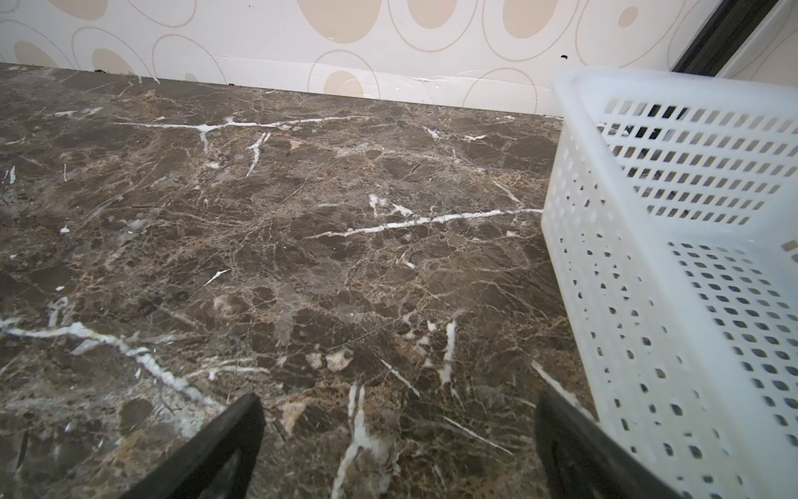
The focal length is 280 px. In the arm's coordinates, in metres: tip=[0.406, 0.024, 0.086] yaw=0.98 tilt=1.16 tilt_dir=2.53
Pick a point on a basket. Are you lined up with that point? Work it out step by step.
Basket: pixel (671, 210)
Where the gripper would land if it went straight down: (392, 442)
Offset right in the picture ≈ 0.231 m
Offset up in the picture ≈ 0.155 m
Picture right, in the arm's axes = (cos(yaw), sin(yaw)) = (cos(0.98), sin(0.98)) = (0.557, 0.830)
Picture up, in the arm's axes = (-sin(yaw), cos(yaw)) = (-0.830, 0.557)
Move = offset right × picture right + offset up × picture up = 0.231 × (0.557, 0.830) + 0.155 × (-0.830, 0.557) = (0.000, 0.278) m
New position = tip + move = (0.406, 0.024) + (0.000, 0.278) = (0.406, 0.302) m
Length of the move = √(0.000² + 0.278²) = 0.278 m
Lined up (within 0.02 m)? 0.278 ≥ 0.02, so no
